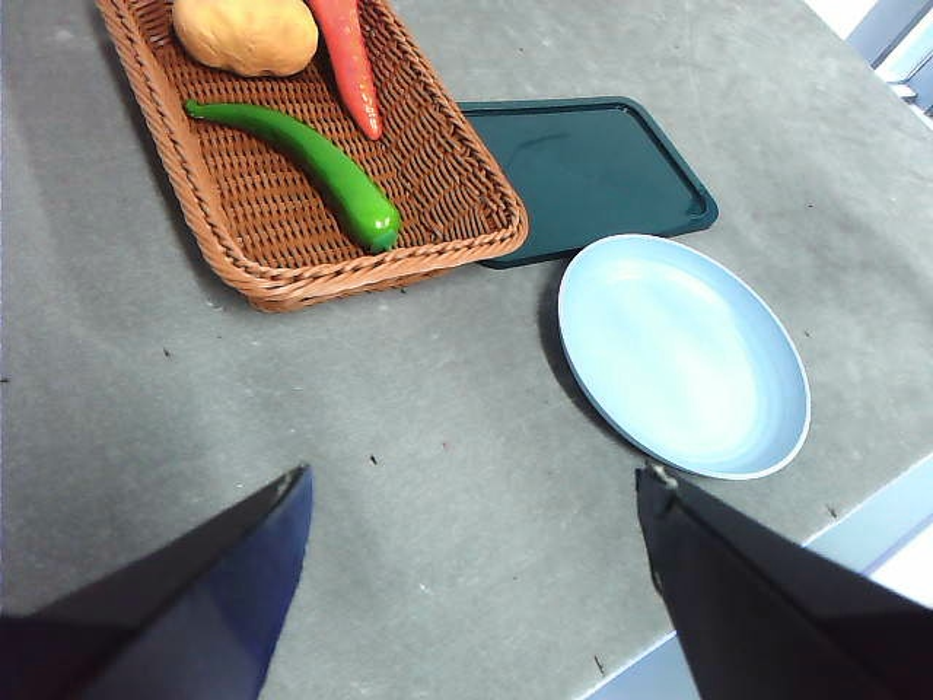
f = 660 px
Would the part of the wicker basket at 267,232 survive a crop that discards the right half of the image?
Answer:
yes
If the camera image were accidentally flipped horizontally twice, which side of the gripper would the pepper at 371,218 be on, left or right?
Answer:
left
